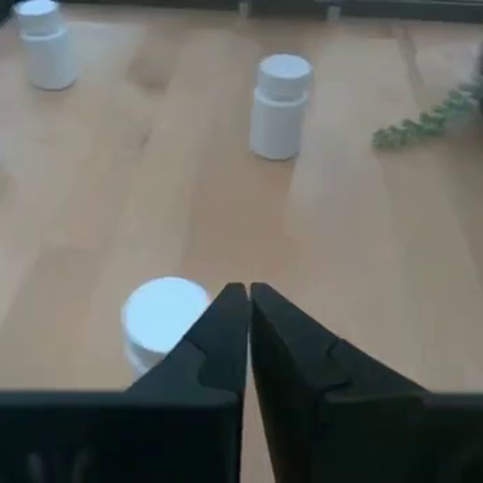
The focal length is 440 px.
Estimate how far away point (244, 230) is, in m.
0.298
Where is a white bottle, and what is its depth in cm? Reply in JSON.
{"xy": [285, 69], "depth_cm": 30.6}
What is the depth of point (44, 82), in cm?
41.3
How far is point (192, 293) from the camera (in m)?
0.180
